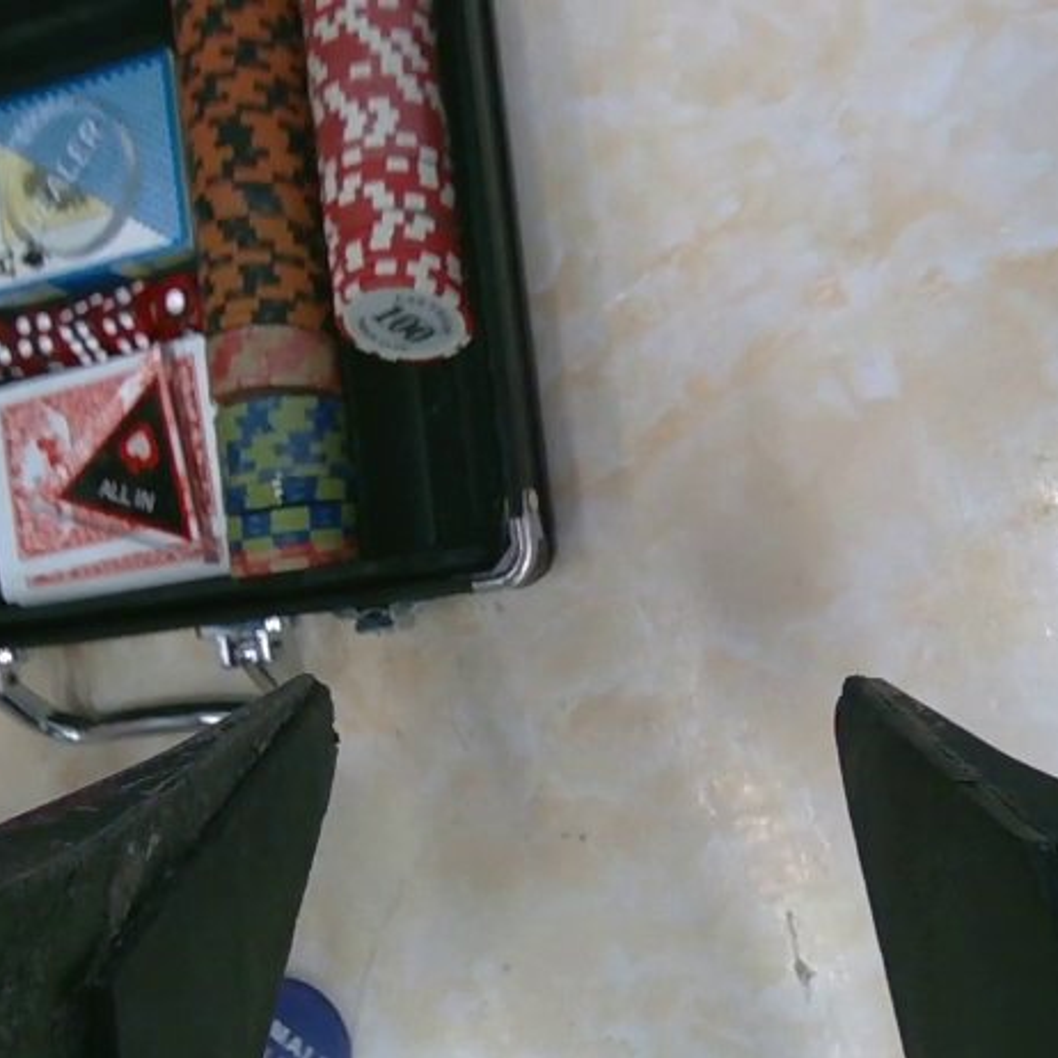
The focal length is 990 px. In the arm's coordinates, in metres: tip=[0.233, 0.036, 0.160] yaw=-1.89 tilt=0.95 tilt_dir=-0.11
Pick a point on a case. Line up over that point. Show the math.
Case: at (463, 406)
Where the gripper would land: (745, 651)
Offset right in the picture ≈ -0.084 m
Offset up in the picture ≈ 0.075 m
Picture right, in the arm's axes = (cos(yaw), sin(yaw)) = (cos(-1.89), sin(-1.89)) = (-0.314, -0.949)
Picture up, in the arm's axes = (-sin(yaw), cos(yaw)) = (0.949, -0.314)
Move = offset right * picture right + offset up * picture up = -0.084 * (-0.314, -0.949) + 0.075 * (0.949, -0.314) = (0.098, 0.056) m
New position = tip + move = (0.233, 0.036) + (0.098, 0.056) = (0.331, 0.092) m
Distance to move = sqrt(0.098^2 + 0.056^2) = 0.113 m
Lined up already (within 0.02 m)? 0.113 >= 0.02, so no
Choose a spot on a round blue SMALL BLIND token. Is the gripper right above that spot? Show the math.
Round blue SMALL BLIND token: at (310, 1047)
Where the gripper would land: (745, 651)
Offset right in the picture ≈ -0.146 m
Offset up in the picture ≈ -0.132 m
Picture right, in the arm's axes = (cos(yaw), sin(yaw)) = (cos(-1.89), sin(-1.89)) = (-0.314, -0.949)
Picture up, in the arm's axes = (-sin(yaw), cos(yaw)) = (0.949, -0.314)
Move = offset right * picture right + offset up * picture up = -0.146 * (-0.314, -0.949) + (-0.132) * (0.949, -0.314) = (-0.079, 0.180) m
New position = tip + move = (0.233, 0.036) + (-0.079, 0.180) = (0.154, 0.216) m
Distance to move = sqrt((-0.079)^2 + 0.180^2) = 0.197 m
Lined up (within 0.02 m)? 0.197 >= 0.02, so no
